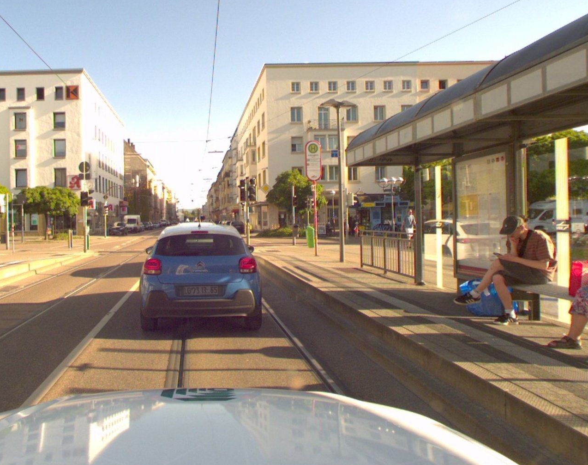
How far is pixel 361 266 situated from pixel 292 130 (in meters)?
38.9

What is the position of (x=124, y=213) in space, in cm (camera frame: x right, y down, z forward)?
(-2697, -292, 6685)

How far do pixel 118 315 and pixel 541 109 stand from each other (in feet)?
21.0

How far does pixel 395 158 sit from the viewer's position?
29.7ft

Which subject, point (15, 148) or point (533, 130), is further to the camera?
point (15, 148)

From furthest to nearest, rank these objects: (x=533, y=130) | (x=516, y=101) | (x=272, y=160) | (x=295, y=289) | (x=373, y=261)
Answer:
(x=272, y=160) > (x=373, y=261) > (x=295, y=289) > (x=533, y=130) > (x=516, y=101)

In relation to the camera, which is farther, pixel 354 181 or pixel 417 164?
pixel 354 181

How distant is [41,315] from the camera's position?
22.0 feet

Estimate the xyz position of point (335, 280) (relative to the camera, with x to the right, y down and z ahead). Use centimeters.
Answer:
(68, 89, 888)

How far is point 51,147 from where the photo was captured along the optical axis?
43.4 metres

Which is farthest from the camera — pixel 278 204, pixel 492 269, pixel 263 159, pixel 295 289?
pixel 263 159

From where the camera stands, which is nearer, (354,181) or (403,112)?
(403,112)

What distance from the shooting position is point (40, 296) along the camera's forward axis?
843 centimetres

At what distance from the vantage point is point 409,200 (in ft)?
133

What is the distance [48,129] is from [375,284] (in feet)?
150

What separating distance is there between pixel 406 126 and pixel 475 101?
4.94 ft

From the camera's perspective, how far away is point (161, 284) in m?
5.71

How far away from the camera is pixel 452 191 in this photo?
774 centimetres

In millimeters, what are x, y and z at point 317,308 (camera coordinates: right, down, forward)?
(284, 1160, 7217)

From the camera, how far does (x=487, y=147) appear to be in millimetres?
7207

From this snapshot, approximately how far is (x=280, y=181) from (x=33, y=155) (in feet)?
87.1

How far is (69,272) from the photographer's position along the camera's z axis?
13.0m

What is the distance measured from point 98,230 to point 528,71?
174 ft
